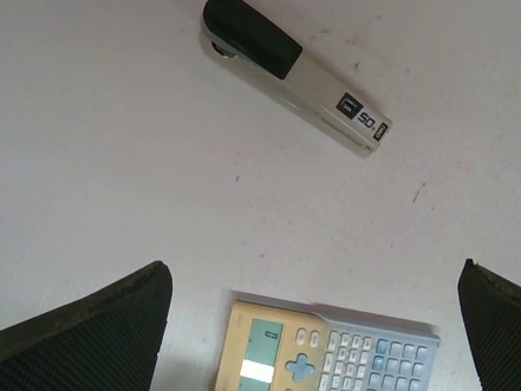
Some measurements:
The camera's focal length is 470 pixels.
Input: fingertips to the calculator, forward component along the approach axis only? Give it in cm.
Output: 5.3 centimetres
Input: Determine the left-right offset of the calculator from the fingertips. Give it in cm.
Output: 1.4 centimetres to the left
